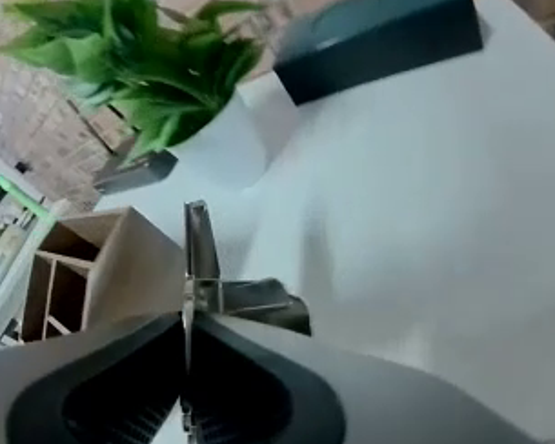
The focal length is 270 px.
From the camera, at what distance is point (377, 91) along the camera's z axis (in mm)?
295

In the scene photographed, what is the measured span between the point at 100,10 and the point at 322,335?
0.302 metres

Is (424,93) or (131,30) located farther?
(424,93)

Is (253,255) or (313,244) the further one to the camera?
(253,255)

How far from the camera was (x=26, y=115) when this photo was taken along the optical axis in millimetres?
751

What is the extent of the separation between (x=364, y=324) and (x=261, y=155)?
0.661ft

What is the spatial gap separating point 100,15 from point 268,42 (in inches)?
13.28

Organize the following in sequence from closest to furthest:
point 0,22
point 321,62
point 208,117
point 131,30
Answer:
point 131,30
point 208,117
point 321,62
point 0,22

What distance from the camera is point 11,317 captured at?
1.853 feet

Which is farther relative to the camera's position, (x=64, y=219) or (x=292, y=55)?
(x=292, y=55)

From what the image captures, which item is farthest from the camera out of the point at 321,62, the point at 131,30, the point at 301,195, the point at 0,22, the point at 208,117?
the point at 0,22

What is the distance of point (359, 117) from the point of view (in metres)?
0.289

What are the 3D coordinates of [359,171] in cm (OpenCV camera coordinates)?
(7.5, -4.3, 25.2)

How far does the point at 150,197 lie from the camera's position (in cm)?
42.7

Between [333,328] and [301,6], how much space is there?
0.436 meters

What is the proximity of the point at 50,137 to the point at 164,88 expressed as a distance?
1.088 metres

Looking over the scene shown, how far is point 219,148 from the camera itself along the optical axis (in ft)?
0.861

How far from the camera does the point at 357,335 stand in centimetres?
18.1

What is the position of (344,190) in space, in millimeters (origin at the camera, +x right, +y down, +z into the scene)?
(60, -27, 249)

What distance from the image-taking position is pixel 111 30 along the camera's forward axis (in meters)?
0.151

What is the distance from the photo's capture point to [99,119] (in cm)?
69.3

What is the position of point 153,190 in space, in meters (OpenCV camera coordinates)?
(-0.210, -0.052, 0.435)

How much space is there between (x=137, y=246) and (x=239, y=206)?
13.6 cm
